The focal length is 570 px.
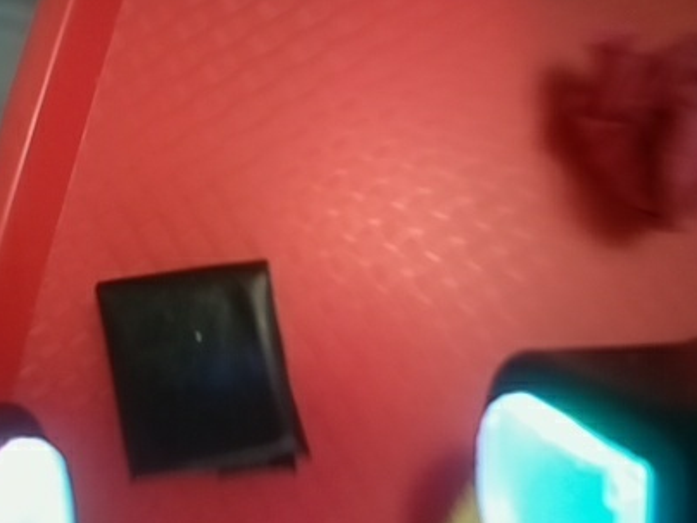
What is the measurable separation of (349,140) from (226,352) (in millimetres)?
69

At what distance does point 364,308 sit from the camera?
6.07 inches

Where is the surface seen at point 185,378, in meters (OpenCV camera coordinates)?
(-0.037, 0.027, 0.128)

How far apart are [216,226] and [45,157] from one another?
0.161ft

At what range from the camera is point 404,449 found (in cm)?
15.0

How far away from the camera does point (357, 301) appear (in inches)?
6.07

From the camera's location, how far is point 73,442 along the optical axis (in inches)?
5.60

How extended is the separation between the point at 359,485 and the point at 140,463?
0.06 meters

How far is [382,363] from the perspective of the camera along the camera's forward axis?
0.15 metres

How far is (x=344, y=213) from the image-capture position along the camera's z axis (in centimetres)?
15.7

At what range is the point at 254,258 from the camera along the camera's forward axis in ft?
0.50

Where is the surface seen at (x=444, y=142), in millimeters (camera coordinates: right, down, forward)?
(27, -33, 162)

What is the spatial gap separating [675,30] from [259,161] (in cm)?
13.3

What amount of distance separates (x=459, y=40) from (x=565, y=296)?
7.8cm

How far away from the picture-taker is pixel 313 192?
157 mm

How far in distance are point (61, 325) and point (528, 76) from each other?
14.9cm

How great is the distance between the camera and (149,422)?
0.414 ft

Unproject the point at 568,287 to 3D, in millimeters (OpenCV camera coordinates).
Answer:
(60, 7, 161)
